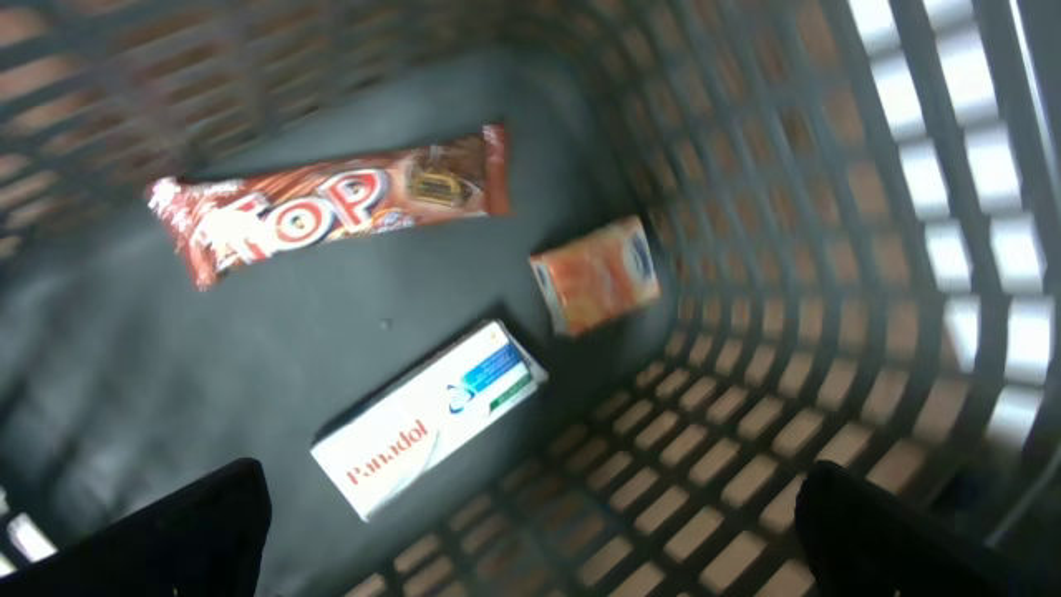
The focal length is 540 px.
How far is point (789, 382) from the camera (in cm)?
28.2
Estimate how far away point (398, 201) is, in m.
0.290
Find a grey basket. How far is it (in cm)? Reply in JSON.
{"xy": [816, 131], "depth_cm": 23.8}
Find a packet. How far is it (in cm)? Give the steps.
Position in the image: (237, 221)
Edges: (172, 235), (504, 181)
Size in pixels = √((504 − 172)² + (235 − 181)²) = 336 px
Actual size ≈ 17.5 cm
Distance = focal length × actual size / size in pixels = 540 × 17.5 / 336 = 28.1 cm
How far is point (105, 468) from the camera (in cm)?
26.3
